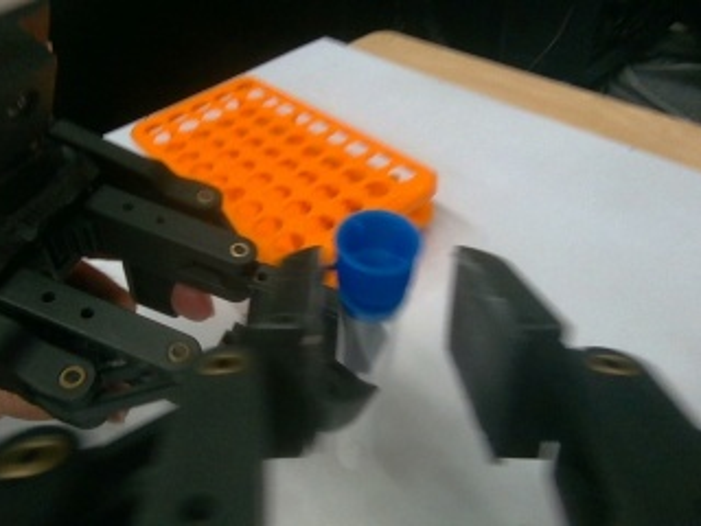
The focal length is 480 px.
distance camera to pixel (119, 152) (m) = 0.142
pixel (693, 349) distance to camera (m) = 0.251
distance pixel (16, 257) to pixel (693, 349) (m) = 0.299
pixel (16, 257) range from camera (m) = 0.117
nearer the camera, pixel (529, 33) or pixel (406, 126) = pixel (406, 126)
